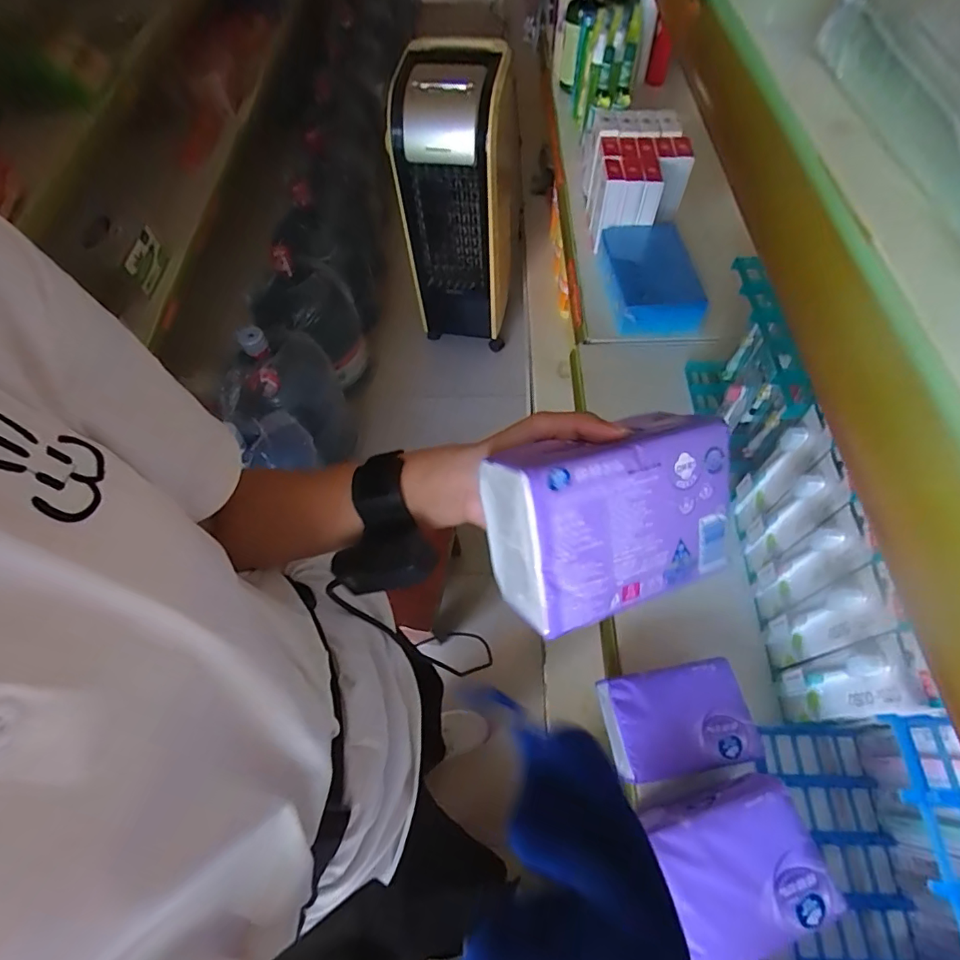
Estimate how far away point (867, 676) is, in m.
0.453
